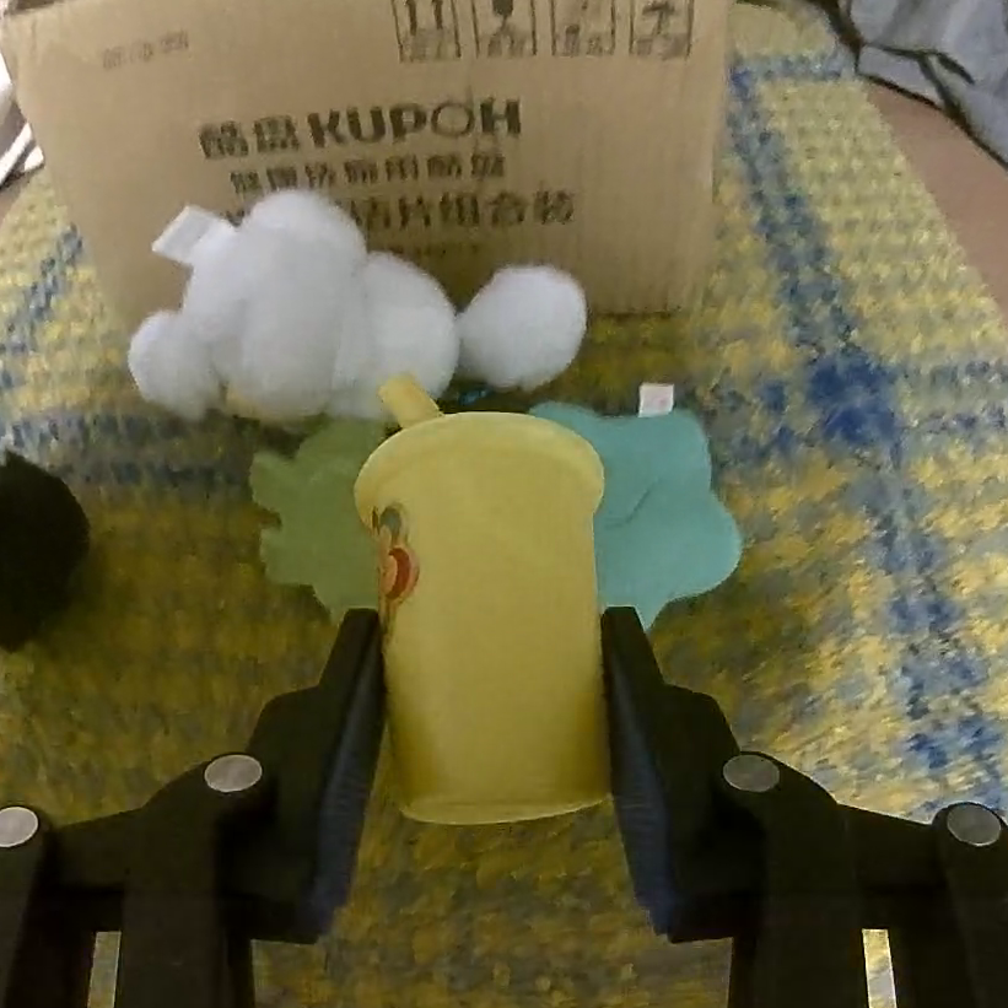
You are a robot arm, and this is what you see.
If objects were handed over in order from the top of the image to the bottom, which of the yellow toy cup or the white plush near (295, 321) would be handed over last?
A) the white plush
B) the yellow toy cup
B) the yellow toy cup
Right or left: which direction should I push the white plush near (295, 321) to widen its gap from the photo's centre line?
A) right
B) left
B) left
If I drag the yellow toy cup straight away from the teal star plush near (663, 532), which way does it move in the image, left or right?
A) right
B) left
B) left
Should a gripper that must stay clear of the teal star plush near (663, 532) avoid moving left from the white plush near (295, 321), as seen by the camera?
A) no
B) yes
A) no
